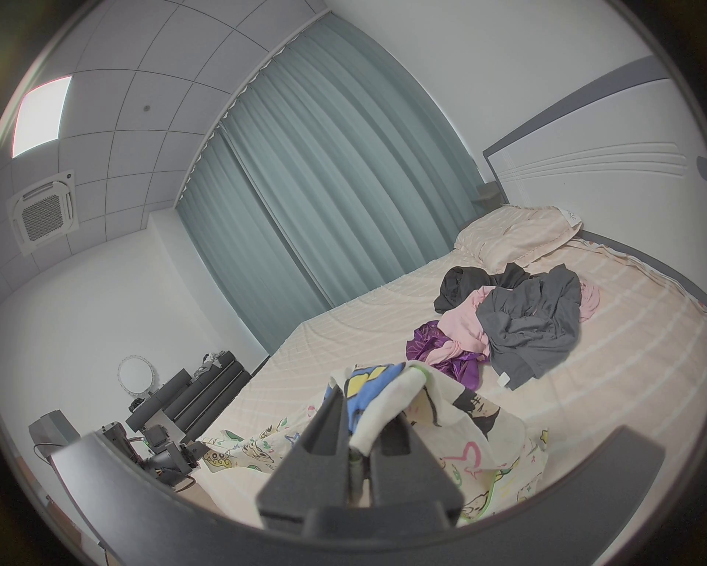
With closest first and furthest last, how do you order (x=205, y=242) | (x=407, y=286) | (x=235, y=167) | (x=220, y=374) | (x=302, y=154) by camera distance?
(x=407, y=286), (x=302, y=154), (x=235, y=167), (x=220, y=374), (x=205, y=242)

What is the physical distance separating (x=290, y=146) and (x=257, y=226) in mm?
883

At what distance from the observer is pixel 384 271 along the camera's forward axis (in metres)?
1.664

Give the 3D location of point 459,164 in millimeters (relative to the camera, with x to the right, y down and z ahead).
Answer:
(834, -922, 1220)

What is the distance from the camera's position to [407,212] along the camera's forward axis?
1.424 m

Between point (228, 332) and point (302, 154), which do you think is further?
point (228, 332)

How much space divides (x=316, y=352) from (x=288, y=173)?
1.552m

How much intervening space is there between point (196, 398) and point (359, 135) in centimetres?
320.9

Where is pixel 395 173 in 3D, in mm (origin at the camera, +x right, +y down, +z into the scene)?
(329, -847, 1335)

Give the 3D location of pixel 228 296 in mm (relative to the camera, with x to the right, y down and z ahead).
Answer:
(-1829, 192, 2503)

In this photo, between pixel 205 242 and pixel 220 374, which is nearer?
pixel 220 374

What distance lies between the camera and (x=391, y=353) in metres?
0.641

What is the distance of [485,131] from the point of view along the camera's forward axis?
72.8cm

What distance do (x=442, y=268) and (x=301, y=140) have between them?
5.162ft

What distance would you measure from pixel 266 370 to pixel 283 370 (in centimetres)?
26.1

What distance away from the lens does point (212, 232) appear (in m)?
2.142

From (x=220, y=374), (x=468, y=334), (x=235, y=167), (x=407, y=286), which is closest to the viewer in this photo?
(x=468, y=334)

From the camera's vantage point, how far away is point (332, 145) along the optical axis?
4.491 ft

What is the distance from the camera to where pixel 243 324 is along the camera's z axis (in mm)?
2624

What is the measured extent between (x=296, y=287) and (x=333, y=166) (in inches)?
49.35

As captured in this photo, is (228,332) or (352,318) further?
(228,332)

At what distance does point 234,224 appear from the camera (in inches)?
77.49

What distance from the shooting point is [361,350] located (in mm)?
774
